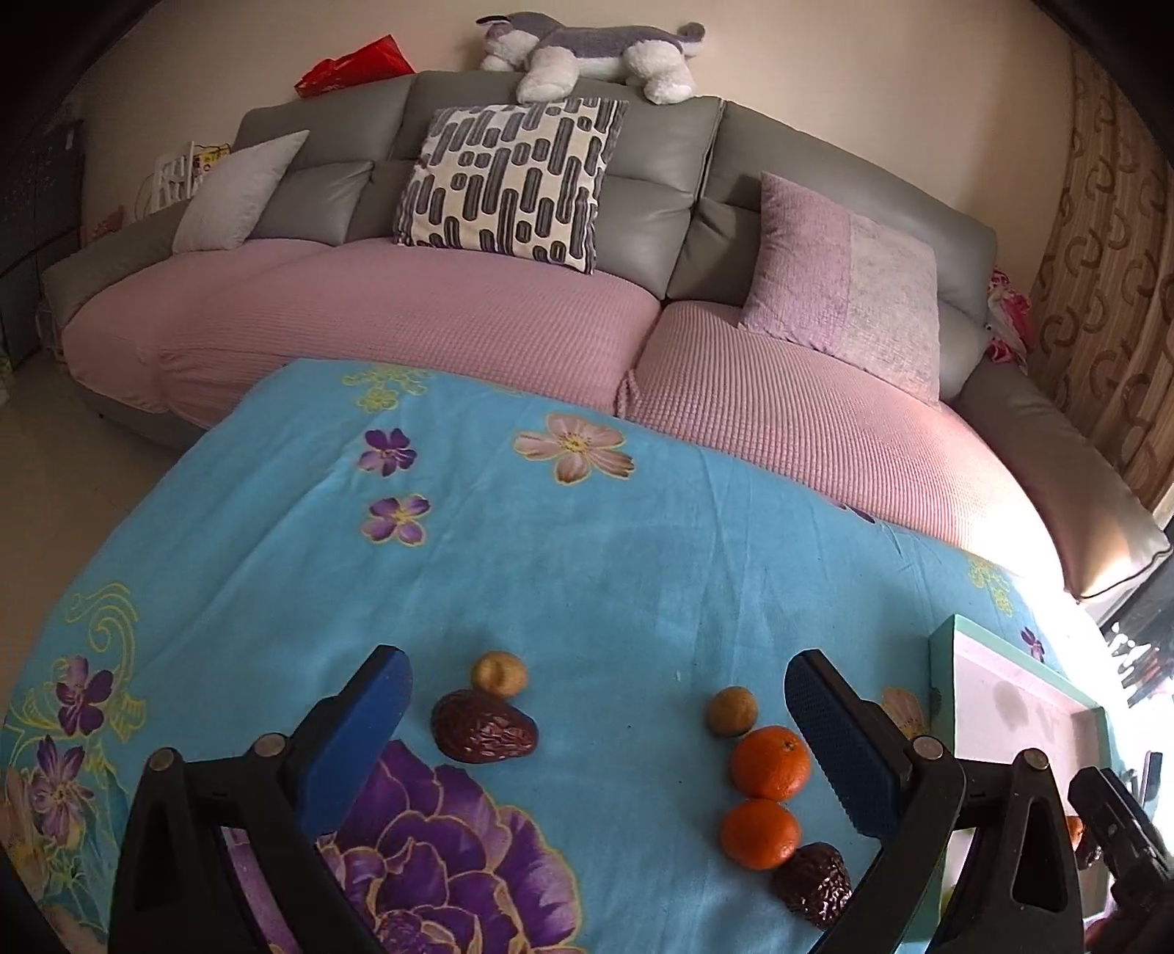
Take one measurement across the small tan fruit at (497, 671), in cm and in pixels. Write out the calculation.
Physical span ≈ 2.5 cm
Edges: (474, 662), (526, 684)
Span in the image = √((526 − 474)² + (684 − 662)²) = 56 px
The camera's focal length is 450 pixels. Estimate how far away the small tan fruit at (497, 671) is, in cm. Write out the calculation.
Depth = focal length × physical span / span in the image = 450 × 2.5 / 56 = 20.1 cm
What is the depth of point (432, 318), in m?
0.465
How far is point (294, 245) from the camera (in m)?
0.717
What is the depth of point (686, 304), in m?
0.780
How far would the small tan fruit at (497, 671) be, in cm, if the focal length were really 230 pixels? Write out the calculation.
Depth = focal length × physical span / span in the image = 230 × 2.5 / 56 = 10.3 cm
